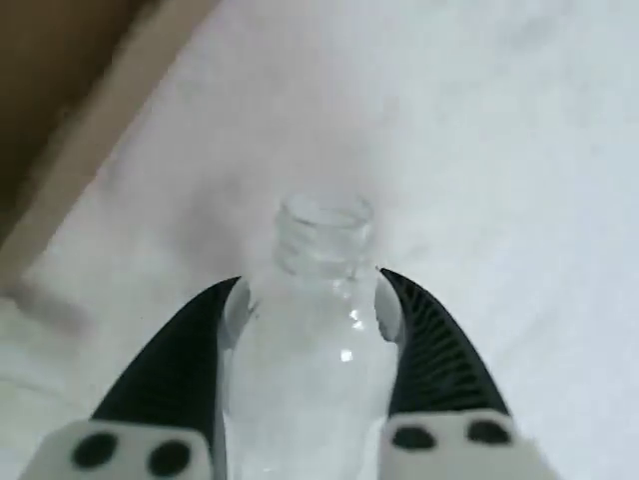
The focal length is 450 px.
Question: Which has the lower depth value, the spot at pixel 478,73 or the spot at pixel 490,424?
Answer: The spot at pixel 490,424.

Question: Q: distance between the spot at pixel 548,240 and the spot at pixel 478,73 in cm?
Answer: 5.6 centimeters.

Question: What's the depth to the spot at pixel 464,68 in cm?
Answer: 12.3 centimeters.

